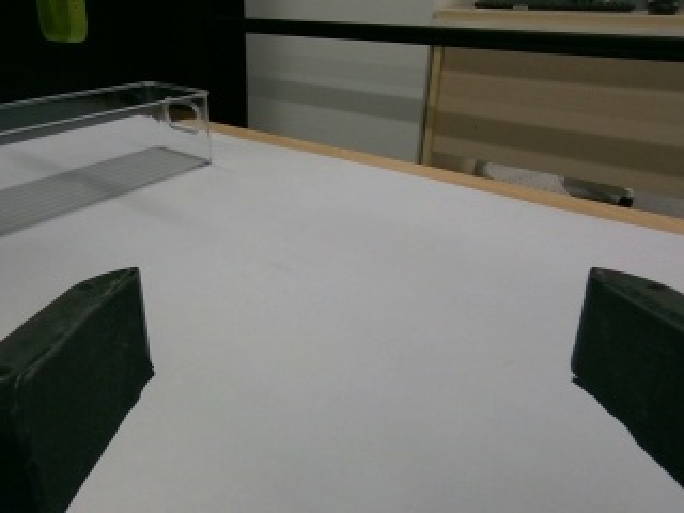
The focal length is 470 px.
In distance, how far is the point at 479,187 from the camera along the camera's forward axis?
19.99 inches

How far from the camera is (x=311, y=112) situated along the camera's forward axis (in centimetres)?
173.2

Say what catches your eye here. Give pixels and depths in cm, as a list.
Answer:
- tray (48, 161): 34.6 cm

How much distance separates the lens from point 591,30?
1.17 meters

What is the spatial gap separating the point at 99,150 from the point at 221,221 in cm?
12.3

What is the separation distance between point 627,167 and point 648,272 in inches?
46.93

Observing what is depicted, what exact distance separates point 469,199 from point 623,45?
0.76m

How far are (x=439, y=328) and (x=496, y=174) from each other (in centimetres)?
172.7

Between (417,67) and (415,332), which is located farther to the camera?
(417,67)

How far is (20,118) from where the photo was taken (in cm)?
39.0

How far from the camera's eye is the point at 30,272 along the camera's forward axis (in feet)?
0.96

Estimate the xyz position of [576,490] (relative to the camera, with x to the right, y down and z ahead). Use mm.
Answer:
(87, 88, 178)

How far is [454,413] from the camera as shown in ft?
0.68

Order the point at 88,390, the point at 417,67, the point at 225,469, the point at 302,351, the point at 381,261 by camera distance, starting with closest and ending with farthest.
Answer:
the point at 88,390 < the point at 225,469 < the point at 302,351 < the point at 381,261 < the point at 417,67

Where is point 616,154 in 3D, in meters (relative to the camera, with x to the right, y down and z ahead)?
(0.759, -0.281, 1.320)

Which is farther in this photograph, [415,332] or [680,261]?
[680,261]

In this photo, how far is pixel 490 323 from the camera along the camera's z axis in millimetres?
266

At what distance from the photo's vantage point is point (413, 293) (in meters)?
0.29
